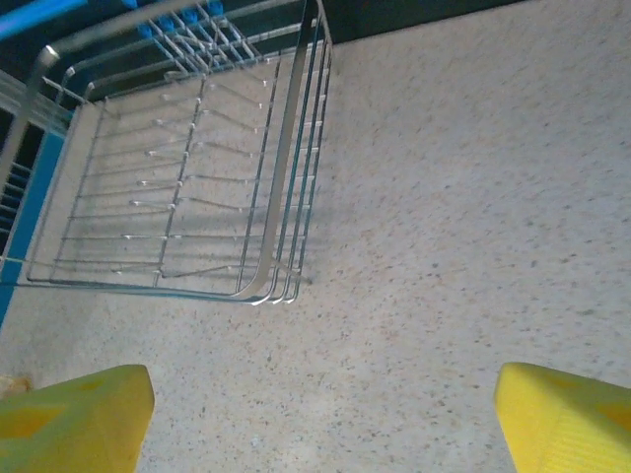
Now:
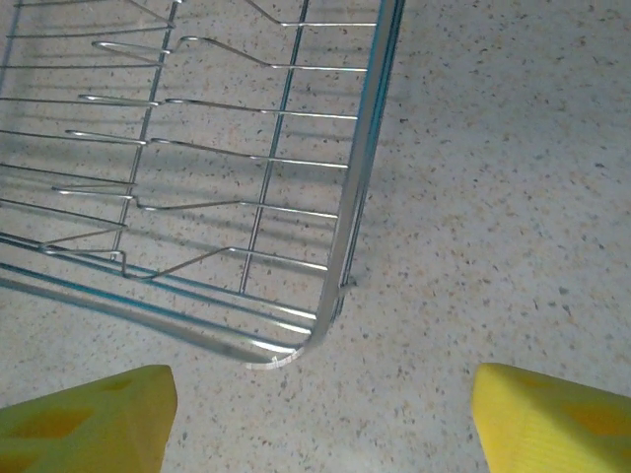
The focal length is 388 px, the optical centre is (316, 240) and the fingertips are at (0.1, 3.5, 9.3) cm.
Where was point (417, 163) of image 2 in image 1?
[344, 201]
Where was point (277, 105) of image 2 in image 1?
[255, 176]
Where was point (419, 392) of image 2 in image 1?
[355, 347]
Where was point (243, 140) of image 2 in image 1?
[237, 202]
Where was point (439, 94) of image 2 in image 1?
[353, 158]
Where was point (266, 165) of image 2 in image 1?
[249, 212]
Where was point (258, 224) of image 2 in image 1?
[246, 250]
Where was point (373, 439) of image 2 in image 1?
[328, 385]
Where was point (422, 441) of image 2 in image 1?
[359, 380]
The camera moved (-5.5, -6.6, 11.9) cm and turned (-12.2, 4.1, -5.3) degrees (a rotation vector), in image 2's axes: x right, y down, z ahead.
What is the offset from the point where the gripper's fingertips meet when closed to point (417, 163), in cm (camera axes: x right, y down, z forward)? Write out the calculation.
In image 1: (344, 201)
Lens distortion: small
With the camera's turn undone = (344, 201) rotated by (12.2, -4.1, 5.3) degrees = (324, 116)
Shift in x = 324 − 417 = -93 px
Pixels from centre = 324 − 316 = 8 px
Depth = (focal length × move right − pixels from centre × move ahead) / shift = (388 × (-5.5) − 8 × 11.9) / (-93) = (-2134 − 95.2) / (-93) = -2229.2 / (-93) = 24.0 cm
Right of the camera = (x − centre x) × depth / focal length = (417 − 316) × 24.0 / 388 = 6.2 cm
Down from the camera = (y − centre y) × depth / focal length = (163 − 240) × 24.0 / 388 = -4.8 cm
From the fingertips = (right, down, depth) − fingertips = (6.2, -4.8, 24.0) − (0.1, 3.5, 9.3) = (6.1, -8.3, 14.7) cm
If I closed now, would that point be between the fingertips? no
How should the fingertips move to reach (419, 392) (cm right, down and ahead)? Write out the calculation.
In image 1: (355, 347)
Lens distortion: small
With the camera's turn undone = (355, 347) rotated by (12.2, -4.1, 5.3) degrees = (320, 263)
Shift in y = 263 − 392 = -129 px
Pixels from centre = 263 − 240 = 23 px
Depth = (focal length × move down − pixels from centre × move ahead) / shift = (388 × (-6.6) − 23 × 11.9) / (-129) = (-2560.8 − 273.7) / (-129) = -2834.5 / (-129) = 22.0 cm
Right of the camera = (x − centre x) × depth / focal length = (419 − 316) × 22.0 / 388 = 5.8 cm
Down from the camera = (y − centre y) × depth / focal length = (392 − 240) × 22.0 / 388 = 8.6 cm
From the fingertips = (right, down, depth) − fingertips = (5.8, 8.6, 22.0) − (0.1, 3.5, 9.3) = (5.7, 5.1, 12.7) cm
If I closed now, would that point be between the fingertips? no
